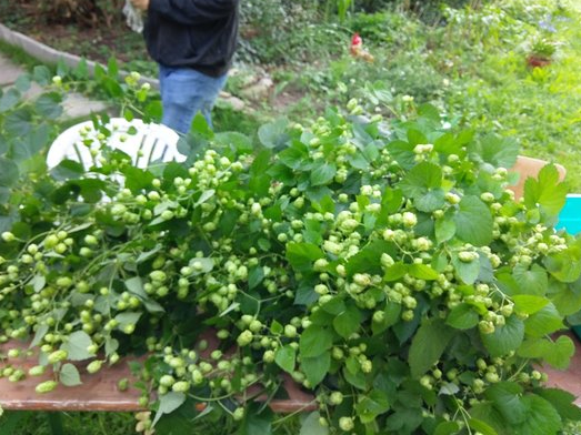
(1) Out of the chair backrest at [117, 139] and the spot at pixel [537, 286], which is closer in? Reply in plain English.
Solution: The nearer one is the spot at pixel [537, 286].
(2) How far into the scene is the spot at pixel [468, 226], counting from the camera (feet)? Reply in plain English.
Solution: The camera is 7.0 feet from the spot at pixel [468, 226].
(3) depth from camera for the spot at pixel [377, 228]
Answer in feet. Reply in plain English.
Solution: Estimated at 7.1 feet.
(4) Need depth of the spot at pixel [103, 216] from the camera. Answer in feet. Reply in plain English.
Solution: Roughly 7.5 feet from the viewpoint.
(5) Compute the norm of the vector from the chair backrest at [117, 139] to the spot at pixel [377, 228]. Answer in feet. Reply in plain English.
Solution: About 3.2 feet, straight-line.
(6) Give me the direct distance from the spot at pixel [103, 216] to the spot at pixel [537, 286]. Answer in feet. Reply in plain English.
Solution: The distance is about 3.7 feet.
